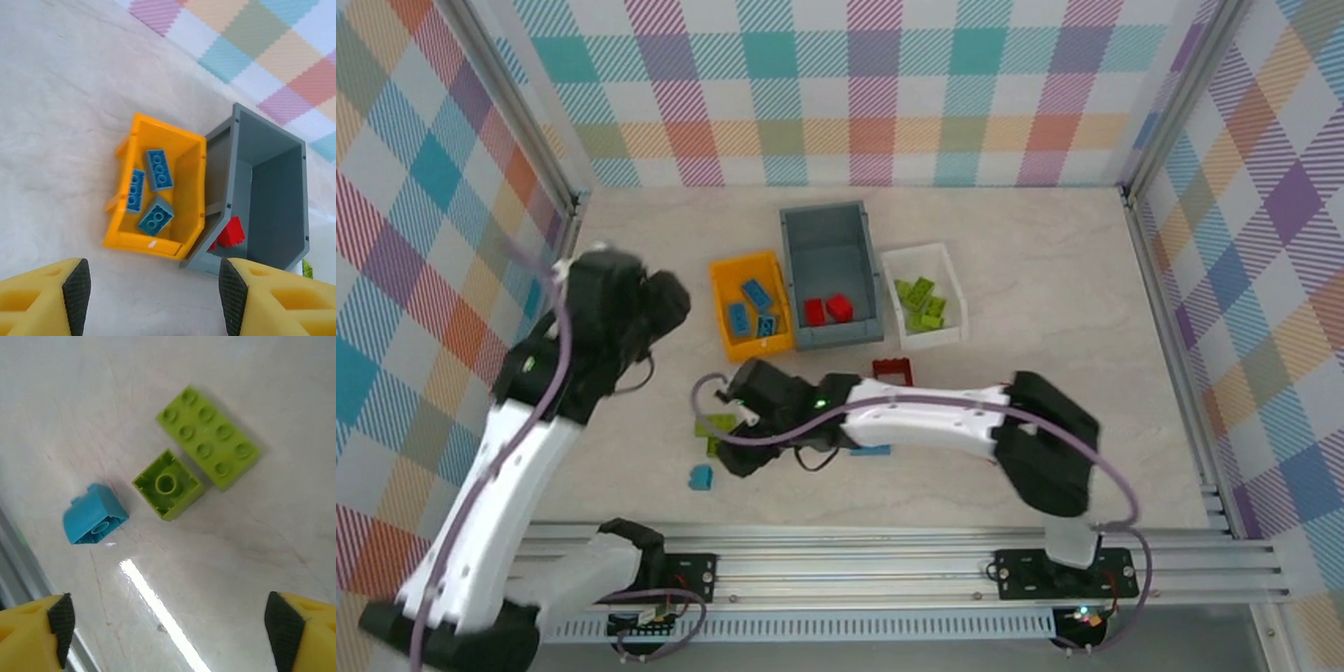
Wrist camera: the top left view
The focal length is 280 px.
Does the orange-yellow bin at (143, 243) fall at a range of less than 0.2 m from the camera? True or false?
false
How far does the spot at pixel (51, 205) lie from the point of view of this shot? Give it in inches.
14.1 in
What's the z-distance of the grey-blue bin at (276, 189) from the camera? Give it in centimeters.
48.5 cm
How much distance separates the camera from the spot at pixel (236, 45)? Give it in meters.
0.544 m
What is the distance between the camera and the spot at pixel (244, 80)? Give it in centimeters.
60.4 cm
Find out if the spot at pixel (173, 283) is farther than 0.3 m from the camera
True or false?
true
